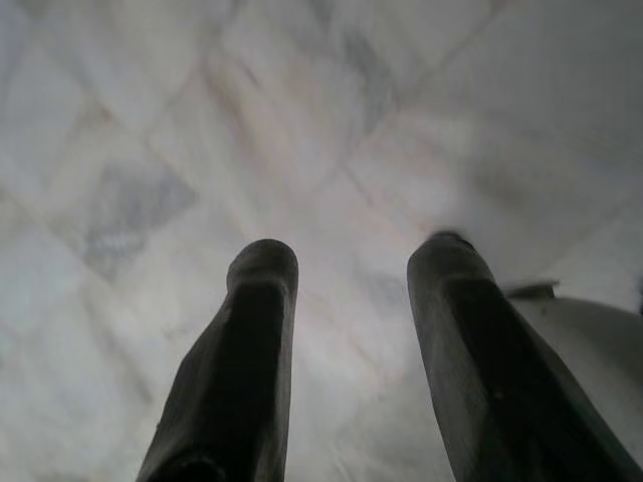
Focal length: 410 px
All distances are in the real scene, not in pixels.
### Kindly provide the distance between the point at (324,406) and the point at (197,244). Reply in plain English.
It comes to 0.337 metres.

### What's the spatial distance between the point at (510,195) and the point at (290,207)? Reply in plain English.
I'd say 0.320 metres.

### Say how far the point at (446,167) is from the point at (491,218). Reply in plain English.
Looks like 0.097 metres.

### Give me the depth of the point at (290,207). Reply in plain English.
0.635 metres or so.

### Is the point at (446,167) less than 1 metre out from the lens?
yes

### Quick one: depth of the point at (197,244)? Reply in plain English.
0.674 metres or so.

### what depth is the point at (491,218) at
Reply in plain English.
Somewhere near 0.582 metres.

